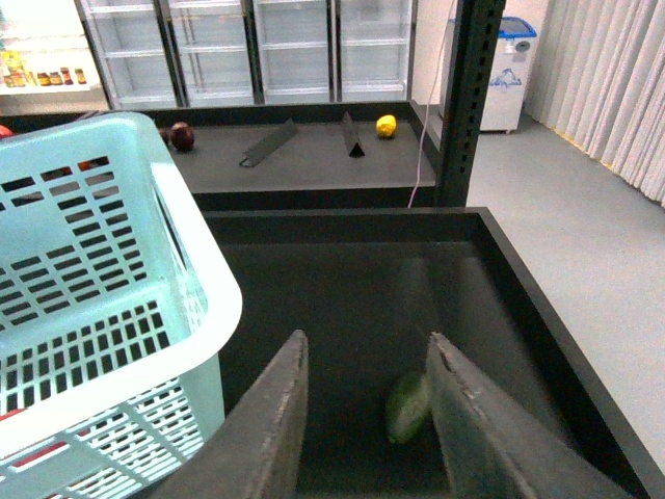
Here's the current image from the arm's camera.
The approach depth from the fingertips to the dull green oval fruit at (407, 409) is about 10.1 inches.
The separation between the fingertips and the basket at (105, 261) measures 15.2 inches.
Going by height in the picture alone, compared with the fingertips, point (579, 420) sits lower.
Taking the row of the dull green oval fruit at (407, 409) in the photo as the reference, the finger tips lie above it.
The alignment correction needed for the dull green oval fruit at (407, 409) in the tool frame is 3.2 inches right and 13.1 inches down.
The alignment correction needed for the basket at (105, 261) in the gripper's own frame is 9.2 inches left and 5.5 inches down.
